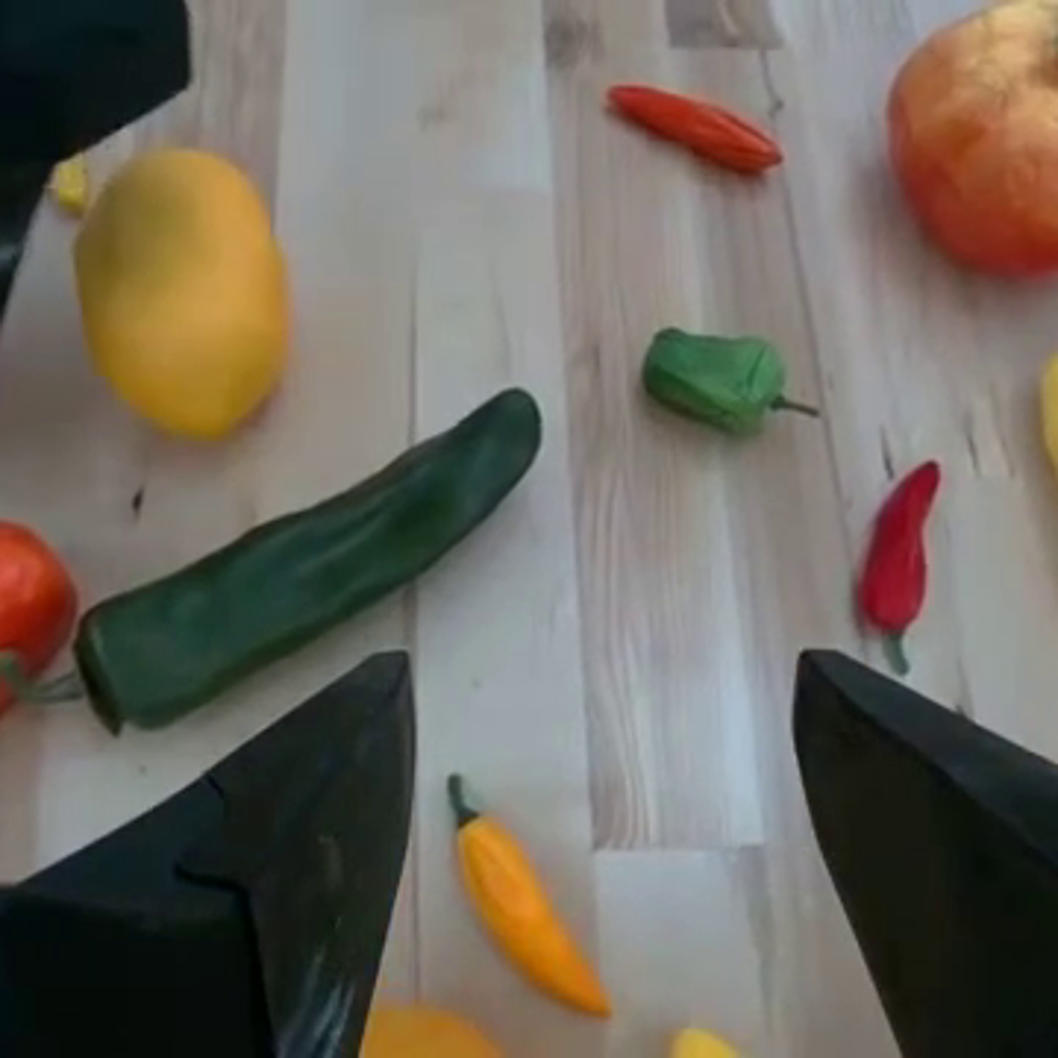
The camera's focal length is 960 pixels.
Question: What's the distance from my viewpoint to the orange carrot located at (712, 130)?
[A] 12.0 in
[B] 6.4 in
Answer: [A] 12.0 in

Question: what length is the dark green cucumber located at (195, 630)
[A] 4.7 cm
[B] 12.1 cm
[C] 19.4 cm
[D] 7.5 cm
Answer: [B] 12.1 cm

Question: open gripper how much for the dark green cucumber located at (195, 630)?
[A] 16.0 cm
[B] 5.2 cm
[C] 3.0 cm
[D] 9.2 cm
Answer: [C] 3.0 cm

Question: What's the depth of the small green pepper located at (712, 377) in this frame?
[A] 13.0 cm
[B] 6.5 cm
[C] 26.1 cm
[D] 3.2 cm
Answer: [C] 26.1 cm

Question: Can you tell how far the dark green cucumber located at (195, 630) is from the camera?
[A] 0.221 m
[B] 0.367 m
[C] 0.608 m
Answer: [A] 0.221 m

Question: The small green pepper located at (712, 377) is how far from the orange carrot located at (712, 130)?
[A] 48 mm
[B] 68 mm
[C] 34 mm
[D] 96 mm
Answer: [D] 96 mm

